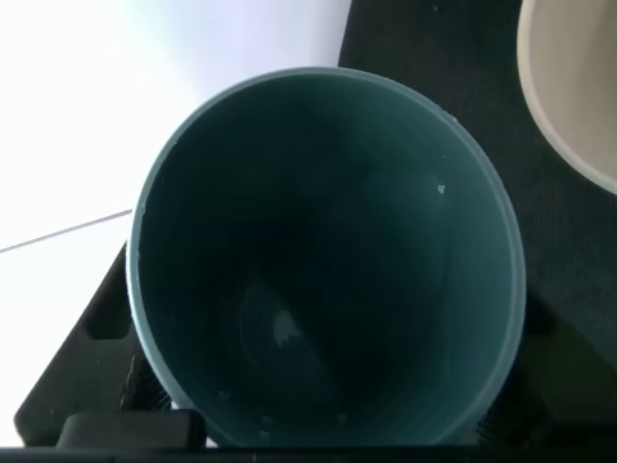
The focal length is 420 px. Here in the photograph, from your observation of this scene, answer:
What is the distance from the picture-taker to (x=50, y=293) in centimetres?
37.4

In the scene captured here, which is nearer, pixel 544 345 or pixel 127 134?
pixel 544 345

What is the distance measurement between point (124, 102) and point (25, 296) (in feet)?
0.70

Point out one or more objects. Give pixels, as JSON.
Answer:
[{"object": "teal-green tumbler", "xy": [324, 257]}]

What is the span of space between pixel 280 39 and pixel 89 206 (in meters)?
0.24

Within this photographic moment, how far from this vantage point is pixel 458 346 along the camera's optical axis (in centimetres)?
9.1

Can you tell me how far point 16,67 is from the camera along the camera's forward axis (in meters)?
0.29

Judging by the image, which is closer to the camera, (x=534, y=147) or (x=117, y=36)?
(x=534, y=147)

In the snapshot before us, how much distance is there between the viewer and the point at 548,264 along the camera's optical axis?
0.22m

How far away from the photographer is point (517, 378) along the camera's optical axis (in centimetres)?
7.8

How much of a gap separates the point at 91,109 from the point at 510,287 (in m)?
0.34

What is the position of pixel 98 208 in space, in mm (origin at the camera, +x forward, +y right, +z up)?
(390, -207, 22)

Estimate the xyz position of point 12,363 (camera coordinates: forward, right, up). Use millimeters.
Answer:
(367, -283, -126)

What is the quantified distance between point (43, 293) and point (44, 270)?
0.02 m

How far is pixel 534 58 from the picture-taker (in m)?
0.12

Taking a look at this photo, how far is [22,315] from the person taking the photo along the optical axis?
14.55 inches

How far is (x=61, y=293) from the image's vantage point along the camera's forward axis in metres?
0.38

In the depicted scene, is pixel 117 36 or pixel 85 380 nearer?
pixel 85 380
